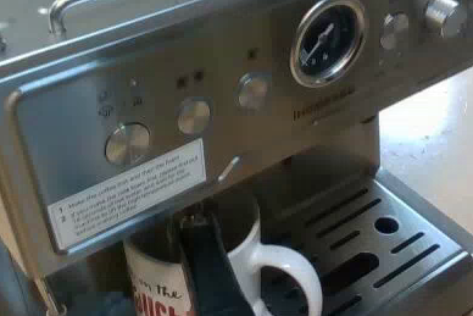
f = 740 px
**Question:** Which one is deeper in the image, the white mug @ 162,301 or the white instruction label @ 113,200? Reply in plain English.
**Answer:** Measured from the camera, the farther of the white instruction label @ 113,200 and the white mug @ 162,301 is the white mug.

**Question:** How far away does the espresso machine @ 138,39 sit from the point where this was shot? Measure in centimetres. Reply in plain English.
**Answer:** The estimated depth of the espresso machine @ 138,39 from the camera is 26.6 centimetres.

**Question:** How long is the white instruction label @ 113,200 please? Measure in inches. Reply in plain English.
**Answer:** In the real world, the longest dimension of the white instruction label @ 113,200 is about 2.7 inches.

